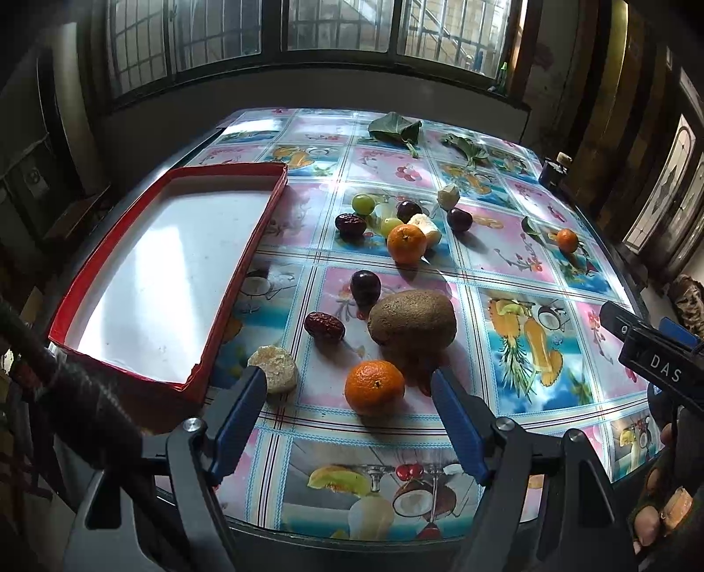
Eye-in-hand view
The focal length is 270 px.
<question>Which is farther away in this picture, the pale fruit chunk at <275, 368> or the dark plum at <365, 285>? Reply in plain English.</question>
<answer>The dark plum sits farther back.</answer>
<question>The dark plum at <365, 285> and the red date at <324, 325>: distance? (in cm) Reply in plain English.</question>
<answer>Approximately 4.6 cm.</answer>
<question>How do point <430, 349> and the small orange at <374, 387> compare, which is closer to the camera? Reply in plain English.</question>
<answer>The small orange at <374, 387>, by the look of it.</answer>
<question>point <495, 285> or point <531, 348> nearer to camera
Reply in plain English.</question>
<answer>I'd say point <531, 348>.</answer>
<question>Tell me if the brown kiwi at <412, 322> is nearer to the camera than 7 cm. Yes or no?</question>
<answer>No.</answer>
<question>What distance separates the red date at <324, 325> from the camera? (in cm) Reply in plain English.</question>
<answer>Somewhere near 18.5 cm.</answer>
